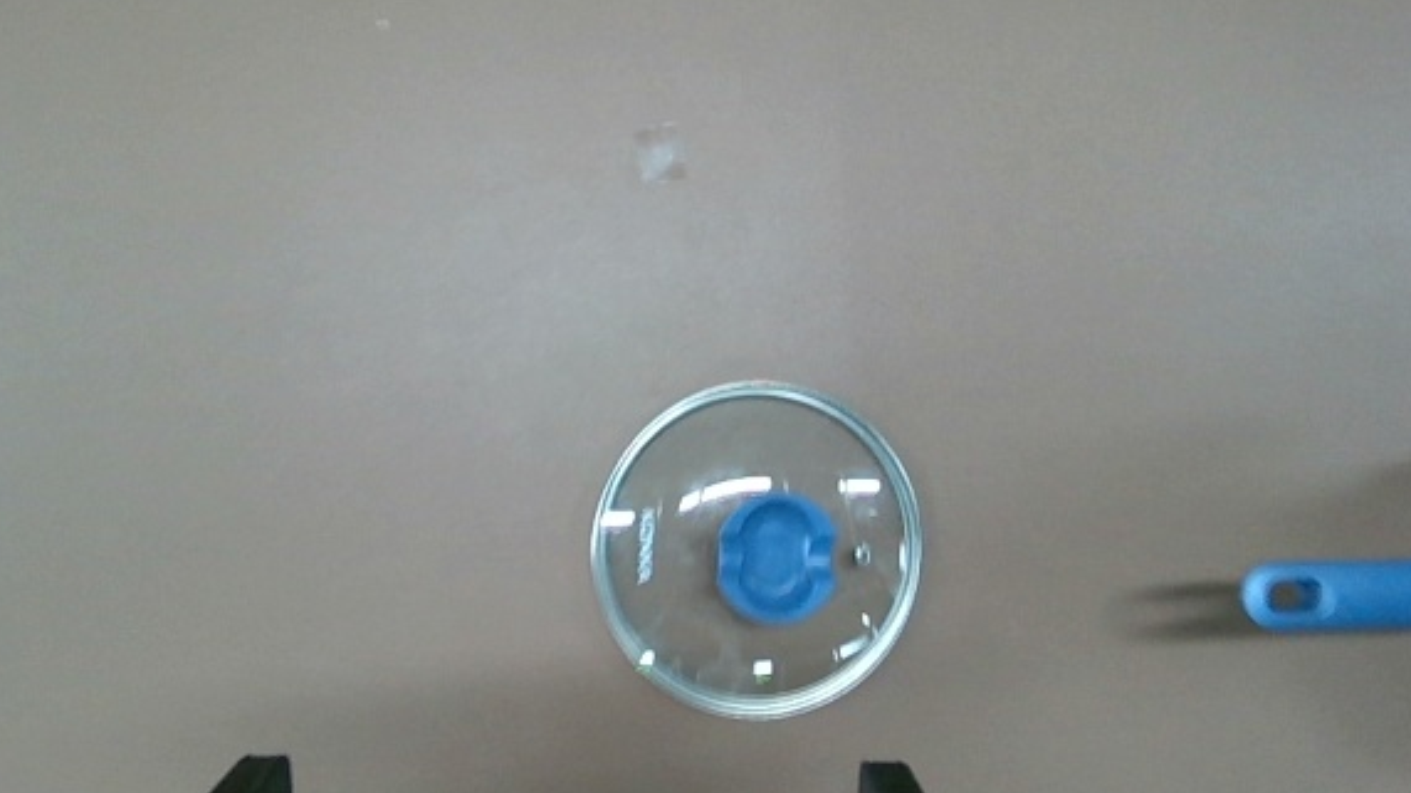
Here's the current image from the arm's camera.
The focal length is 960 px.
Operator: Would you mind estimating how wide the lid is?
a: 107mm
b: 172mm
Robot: b
